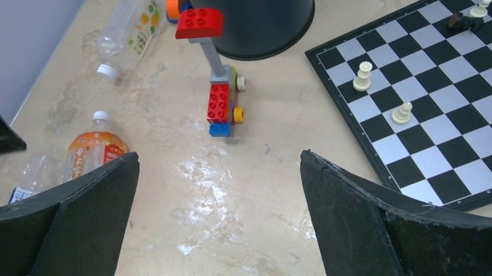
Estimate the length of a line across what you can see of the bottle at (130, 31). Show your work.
Physical span ≈ 9.7 cm
Endpoints: (108, 20), (149, 42)
Span in pixels = √((149 - 108)² + (42 - 20)²) = 47 px
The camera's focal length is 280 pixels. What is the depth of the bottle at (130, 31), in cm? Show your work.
Distance = focal length · physical span / span in pixels = 280 · 9.7 / 47 = 57.8 cm
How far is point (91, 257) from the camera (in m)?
0.094
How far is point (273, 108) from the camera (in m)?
0.501
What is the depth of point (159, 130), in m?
0.555
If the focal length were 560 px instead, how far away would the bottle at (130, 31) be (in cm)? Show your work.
Distance = focal length · physical span / span in pixels = 560 · 9.7 / 47 = 115.6 cm
